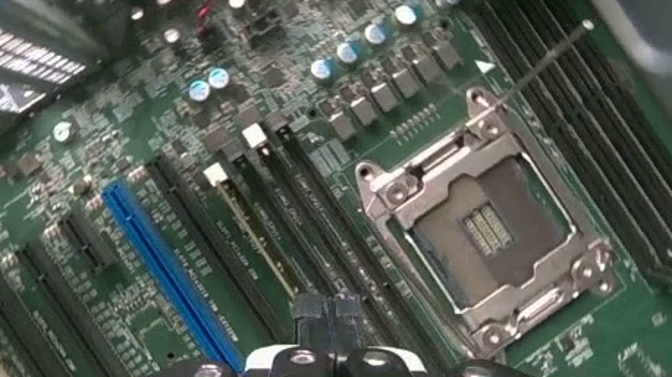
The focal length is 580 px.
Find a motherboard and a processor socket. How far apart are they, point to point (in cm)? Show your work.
Motherboard: pixel (358, 140), depth ≈ 23.7 cm
Processor socket: pixel (492, 223), depth ≈ 23.7 cm
Offset in the image plane ≈ 6.5 cm
Depth offset = 23.7 - 23.7 = 0.0 cm
Straight-line distance = sqrt(offset in the image plane^2 + depth offset^2) = sqrt(6.5^2 + 0.0^2) = 6.5 cm
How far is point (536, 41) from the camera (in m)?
0.238
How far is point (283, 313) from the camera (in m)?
0.233
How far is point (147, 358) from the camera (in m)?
0.232
